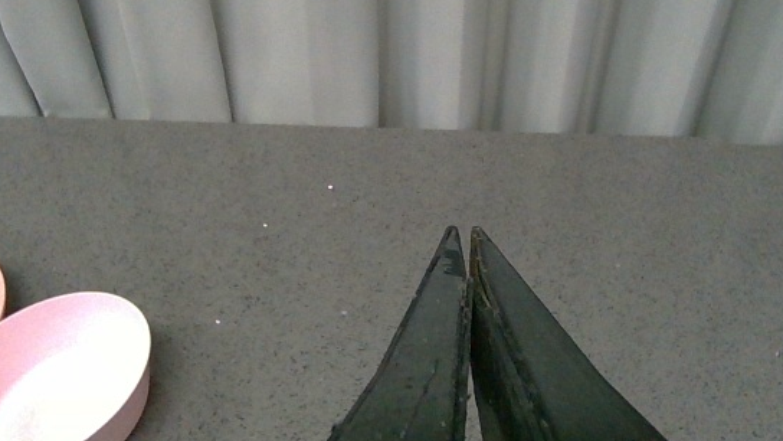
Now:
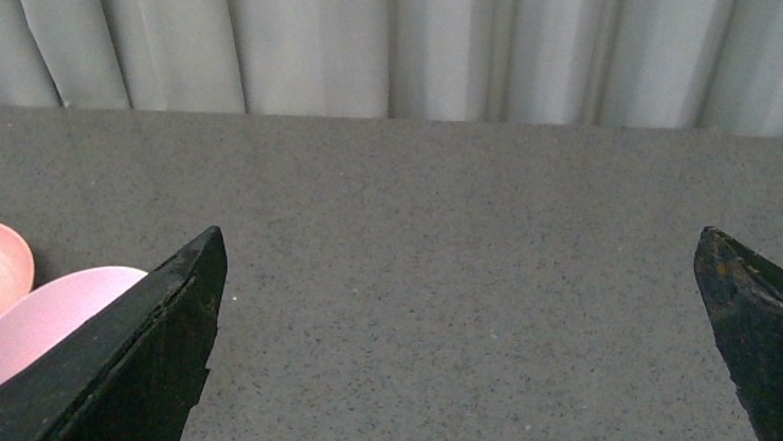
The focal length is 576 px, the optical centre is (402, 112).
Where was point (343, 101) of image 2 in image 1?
[332, 109]
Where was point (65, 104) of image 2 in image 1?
[44, 113]
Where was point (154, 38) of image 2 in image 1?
[135, 45]
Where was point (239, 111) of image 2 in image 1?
[225, 120]
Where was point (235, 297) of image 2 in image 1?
[218, 320]
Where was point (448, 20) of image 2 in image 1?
[440, 27]
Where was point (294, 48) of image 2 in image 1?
[281, 55]
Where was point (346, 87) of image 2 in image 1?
[335, 95]
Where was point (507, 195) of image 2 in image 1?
[501, 208]
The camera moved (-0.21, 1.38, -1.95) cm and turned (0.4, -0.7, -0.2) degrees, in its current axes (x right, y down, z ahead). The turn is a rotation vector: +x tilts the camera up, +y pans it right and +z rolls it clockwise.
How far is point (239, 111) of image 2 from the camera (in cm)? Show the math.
In image 1: (225, 120)
Lens distortion: small
Corrected for the turn = (225, 120) rotated by (-0.4, 0.7, 0.2) degrees = (233, 123)
Parallax in y = 123 − 111 = 12 px
Pixels from centre = 123 − 112 = 11 px
Depth = (focal length × move down − pixels from centre × move ahead) / parallax = (576 × 1.38 − 11 × (-1.95)) / 12 = (794.88 − (-21.45)) / 12 = 816.33 / 12 = 68.0 cm
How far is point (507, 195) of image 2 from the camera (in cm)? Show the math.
In image 1: (501, 208)
Lens distortion: small
Corrected for the turn = (501, 208) rotated by (-0.4, 0.7, 0.2) degrees = (508, 213)
Parallax in y = 213 − 195 = 18 px
Pixels from centre = 213 − 112 = 101 px
Depth = (focal length × move down − pixels from centre × move ahead) / parallax = (576 × 1.38 − 101 × (-1.95)) / 18 = (794.88 − (-196.95)) / 18 = 991.83 / 18 = 55.1 cm
